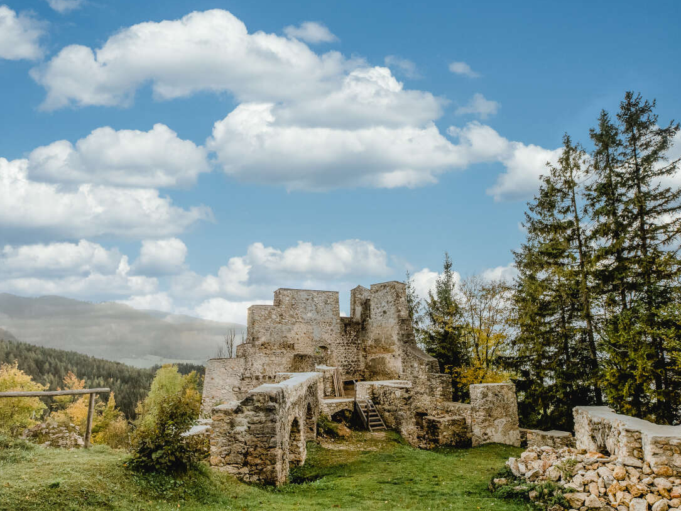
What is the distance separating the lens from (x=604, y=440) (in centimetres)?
1030

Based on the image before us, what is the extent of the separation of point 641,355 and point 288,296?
61.9ft

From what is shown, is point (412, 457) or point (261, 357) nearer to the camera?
point (412, 457)

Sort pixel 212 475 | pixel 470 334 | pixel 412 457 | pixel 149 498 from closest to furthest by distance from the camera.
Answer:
pixel 149 498, pixel 212 475, pixel 412 457, pixel 470 334

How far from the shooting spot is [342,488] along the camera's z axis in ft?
32.2

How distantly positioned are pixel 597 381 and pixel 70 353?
75281 mm

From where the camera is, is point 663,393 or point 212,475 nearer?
point 212,475

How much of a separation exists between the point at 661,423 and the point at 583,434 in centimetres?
350

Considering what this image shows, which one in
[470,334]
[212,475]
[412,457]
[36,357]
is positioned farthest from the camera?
[36,357]

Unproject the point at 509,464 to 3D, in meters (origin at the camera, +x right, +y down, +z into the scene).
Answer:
(3.77, 4.71, 10.11)

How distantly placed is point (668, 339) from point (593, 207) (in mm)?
6664

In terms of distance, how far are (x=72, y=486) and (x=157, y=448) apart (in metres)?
1.54

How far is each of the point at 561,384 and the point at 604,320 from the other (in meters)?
3.03

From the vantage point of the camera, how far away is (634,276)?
15.7 metres

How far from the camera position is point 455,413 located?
1752cm

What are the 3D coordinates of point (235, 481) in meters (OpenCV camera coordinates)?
(-2.16, 4.63, 9.03)

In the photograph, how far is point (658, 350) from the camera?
14.2 metres

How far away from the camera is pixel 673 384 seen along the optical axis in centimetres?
1370

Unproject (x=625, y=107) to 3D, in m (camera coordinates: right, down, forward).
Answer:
(10.53, -5.45, 17.24)

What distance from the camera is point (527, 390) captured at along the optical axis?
63.9 ft

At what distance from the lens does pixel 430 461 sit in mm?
12683

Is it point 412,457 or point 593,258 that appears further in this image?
point 593,258

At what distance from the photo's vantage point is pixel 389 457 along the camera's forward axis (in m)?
12.9
